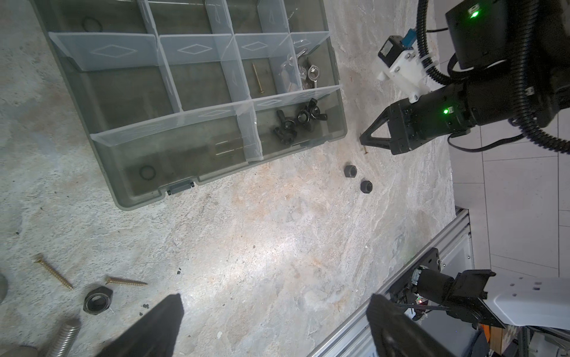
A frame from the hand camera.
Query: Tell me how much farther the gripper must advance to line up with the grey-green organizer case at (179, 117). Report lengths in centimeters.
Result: 13.9 centimeters
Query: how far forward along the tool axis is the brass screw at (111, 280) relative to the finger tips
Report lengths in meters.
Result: 0.090 meters
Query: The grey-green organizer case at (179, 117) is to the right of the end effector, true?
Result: no
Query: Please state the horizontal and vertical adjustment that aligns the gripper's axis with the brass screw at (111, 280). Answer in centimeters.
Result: 17.2 centimeters to the left; 8.7 centimeters down
